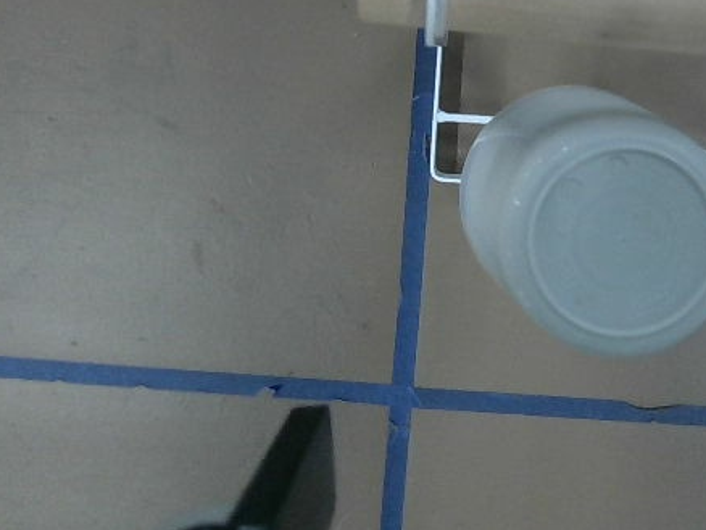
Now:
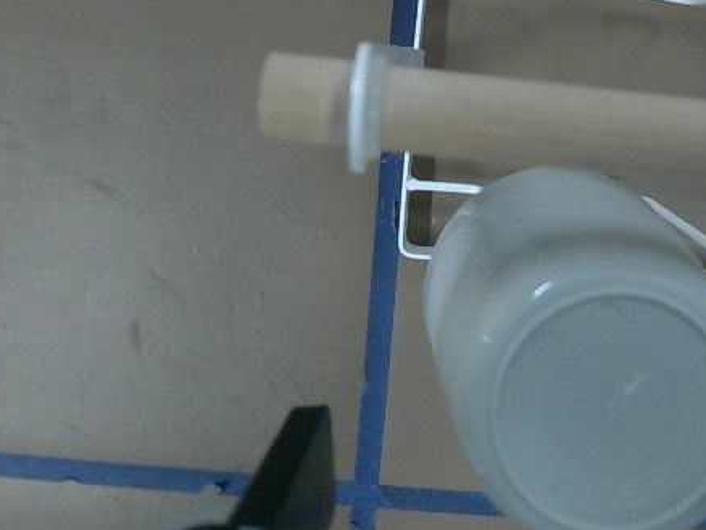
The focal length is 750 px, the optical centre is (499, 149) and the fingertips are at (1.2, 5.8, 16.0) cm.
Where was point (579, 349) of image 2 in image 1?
[595, 192]
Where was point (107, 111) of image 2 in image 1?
[171, 57]
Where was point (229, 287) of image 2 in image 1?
[280, 212]
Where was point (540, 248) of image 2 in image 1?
[563, 124]
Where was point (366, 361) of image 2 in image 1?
[402, 276]
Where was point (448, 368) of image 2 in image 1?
[489, 224]
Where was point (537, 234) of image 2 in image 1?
[559, 115]
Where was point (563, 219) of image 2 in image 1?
[580, 104]
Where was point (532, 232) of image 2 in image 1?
[555, 115]
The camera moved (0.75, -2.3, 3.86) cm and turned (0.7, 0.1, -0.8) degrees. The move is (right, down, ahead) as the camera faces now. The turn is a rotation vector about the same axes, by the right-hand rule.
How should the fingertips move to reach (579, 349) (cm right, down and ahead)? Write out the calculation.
In image 1: (595, 192)
Lens distortion: small
Corrected for the turn = (595, 192) rotated by (-0.7, -0.1, 0.8) degrees = (593, 203)
Shift in y = 203 - 349 = -146 px
Pixels from centre = 203 - 149 = 54 px
Depth = (focal length · move down - pixels from centre · move ahead) / shift = (750 · (-2.3) - 54 · 3.86) / (-146) = (-1725 - 208.44) / (-146) = -1933.44 / (-146) = 13.2 cm
Right of the camera = (x - centre x) · depth / focal length = (579 - 499) · 13.2 / 750 = 1.4 cm
Down from the camera = (y - centre y) · depth / focal length = (349 - 149) · 13.2 / 750 = 3.5 cm
From the fingertips = (right, down, depth) - fingertips = (1.4, 3.5, 13.2) - (1.2, 5.8, 16.0) = (0.2, -2.3, -2.8) cm
Would the fingertips close on that exact spot? no
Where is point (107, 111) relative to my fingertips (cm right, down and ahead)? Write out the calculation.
In image 1: (171, 57)
Lens distortion: small
Corrected for the turn = (171, 57) rotated by (-0.7, -0.1, 0.8) degrees = (171, 62)
Shift in x = 171 - 107 = 64 px
Pixels from centre = 171 - 499 = -328 px
Depth = (focal length · move right - pixels from centre · move ahead) / shift = (750 · 0.75 - (-328) · 3.86) / 64 = (562.5 - (-1266.08)) / 64 = 1828.58 / 64 = 28.6 cm
Right of the camera = (x - centre x) · depth / focal length = (107 - 499) · 28.6 / 750 = -14.9 cm
Down from the camera = (y - centre y) · depth / focal length = (111 - 149) · 28.6 / 750 = -1.4 cm
From the fingertips = (right, down, depth) - fingertips = (-14.9, -1.4, 28.6) - (1.2, 5.8, 16.0) = (-16.1, -7.2, 12.6) cm
Would the fingertips close on that exact spot? no
